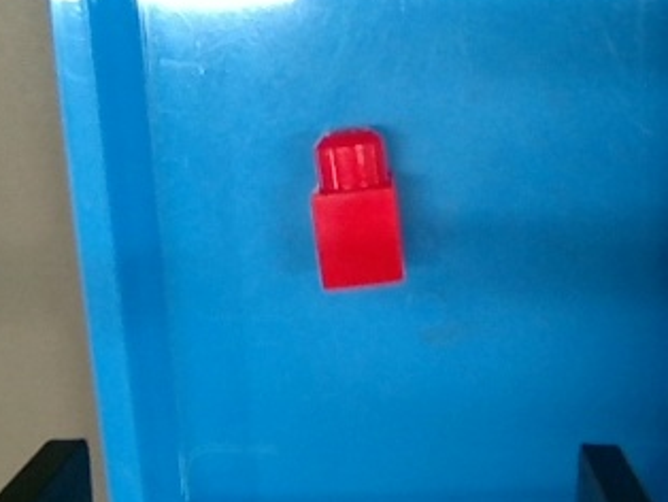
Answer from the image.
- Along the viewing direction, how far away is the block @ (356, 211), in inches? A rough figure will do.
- About 12 in.
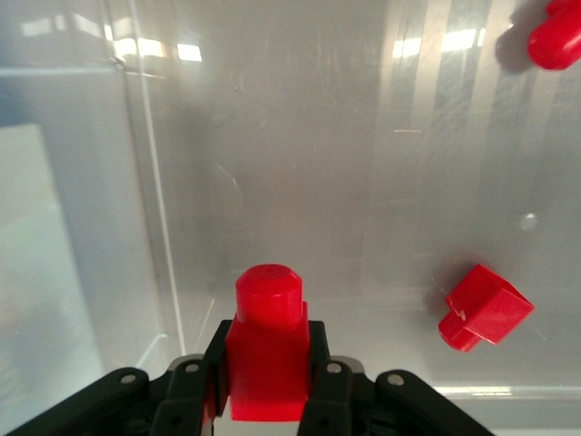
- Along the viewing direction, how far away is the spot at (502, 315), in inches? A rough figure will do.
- About 9 in.
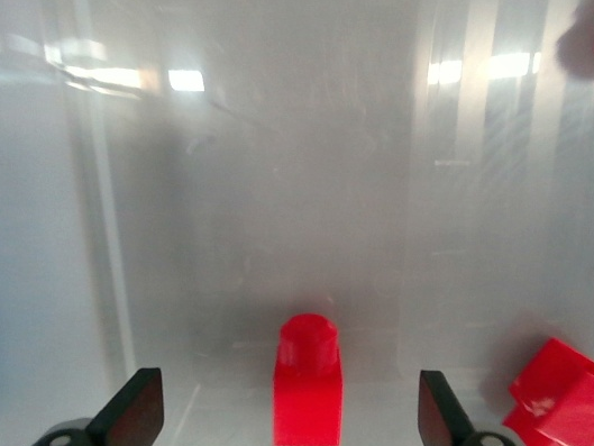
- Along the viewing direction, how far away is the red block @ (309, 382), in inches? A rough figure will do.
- About 7 in.
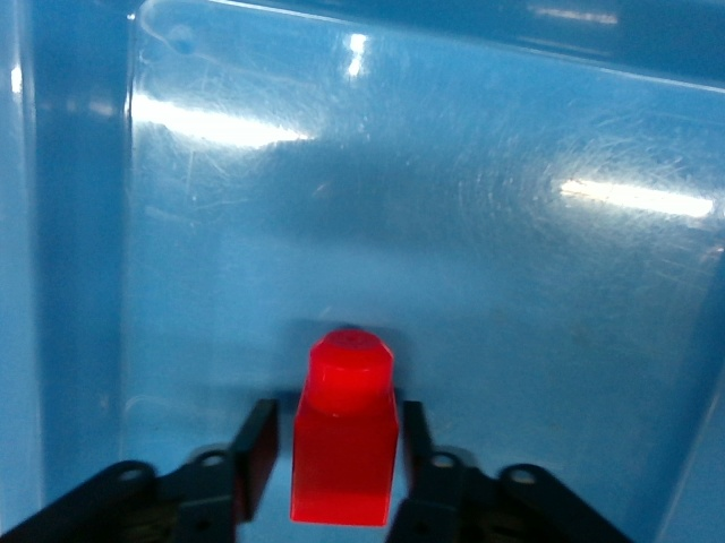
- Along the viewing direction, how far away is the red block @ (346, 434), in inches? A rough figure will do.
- About 5 in.
